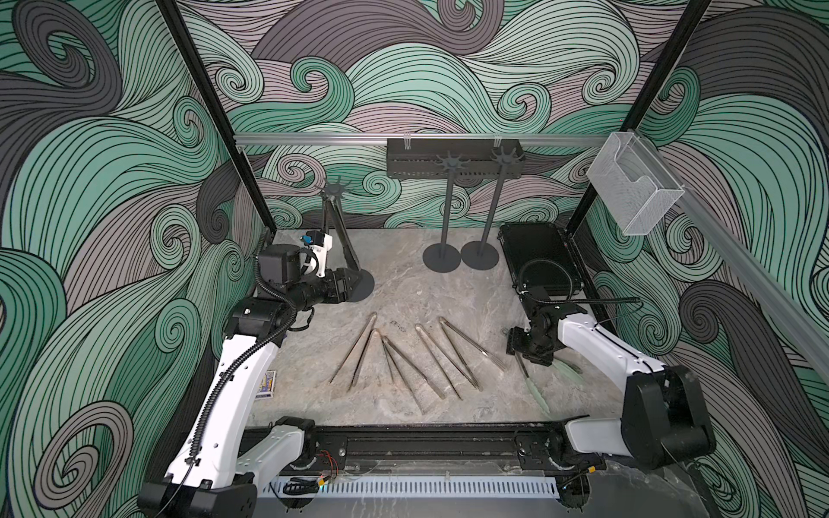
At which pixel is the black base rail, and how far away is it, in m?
(540, 445), 0.755 m
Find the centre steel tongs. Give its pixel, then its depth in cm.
(399, 363), 89.6 cm
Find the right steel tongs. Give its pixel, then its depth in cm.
(421, 339), 94.2 cm
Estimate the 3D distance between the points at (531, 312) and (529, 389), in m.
0.256
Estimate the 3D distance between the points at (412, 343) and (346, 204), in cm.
58.6
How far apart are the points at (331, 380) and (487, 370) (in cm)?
43.5
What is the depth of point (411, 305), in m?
1.022
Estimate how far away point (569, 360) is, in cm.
89.9
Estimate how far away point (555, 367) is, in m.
0.883
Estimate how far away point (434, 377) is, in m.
0.872
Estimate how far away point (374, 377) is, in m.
0.871
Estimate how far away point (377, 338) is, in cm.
94.9
